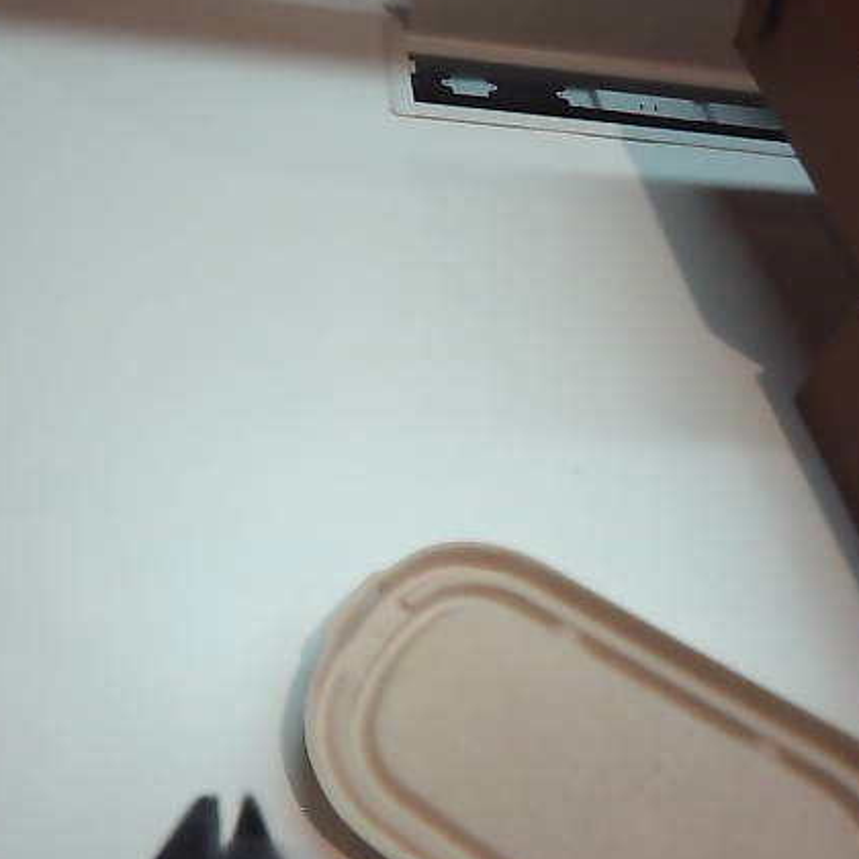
The distance separating the lid at (608, 753) from the fingertips is 9.1 inches.
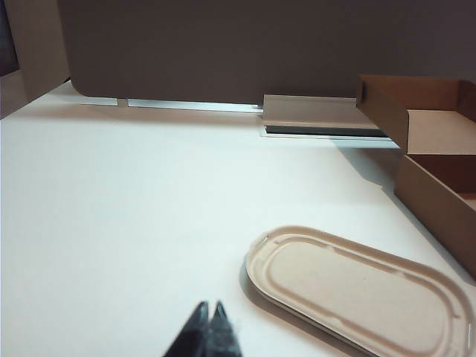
The distance separating the lid at (357, 294) from the fingertips is 9.7 inches.
